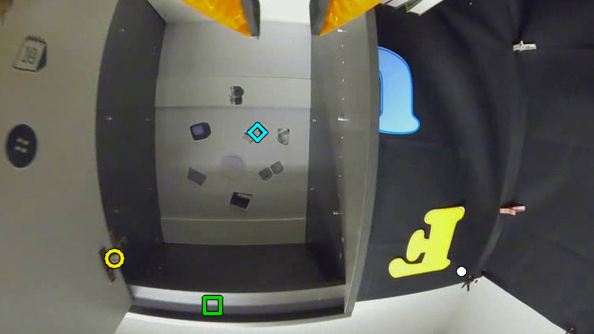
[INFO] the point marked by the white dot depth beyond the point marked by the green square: 63.3 centimeters
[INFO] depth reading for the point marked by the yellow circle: 29.9 centimeters
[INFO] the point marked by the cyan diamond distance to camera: 58.4 centimeters
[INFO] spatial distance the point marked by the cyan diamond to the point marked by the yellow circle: 41.9 centimeters
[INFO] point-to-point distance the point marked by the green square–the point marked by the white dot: 116.1 centimeters
